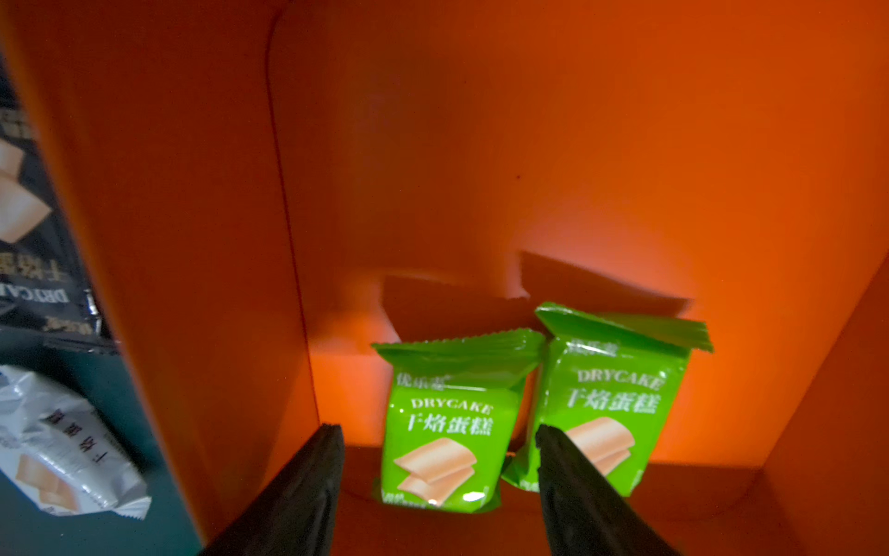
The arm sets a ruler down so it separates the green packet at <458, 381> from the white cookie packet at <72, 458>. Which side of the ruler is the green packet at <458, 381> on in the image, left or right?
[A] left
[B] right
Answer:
B
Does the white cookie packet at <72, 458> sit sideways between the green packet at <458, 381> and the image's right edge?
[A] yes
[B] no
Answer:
B
